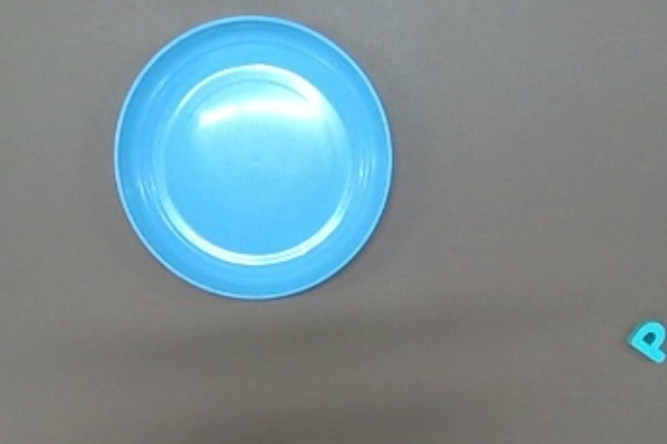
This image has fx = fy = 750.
Please check if the blue plate's width goes beyond 0.1 meters.
(A) No (B) Yes
Answer: B
Depth of the blue plate from the viewer?
(A) 0.54 meters (B) 1.08 meters (C) 0.27 meters (D) 0.14 meters
Answer: A
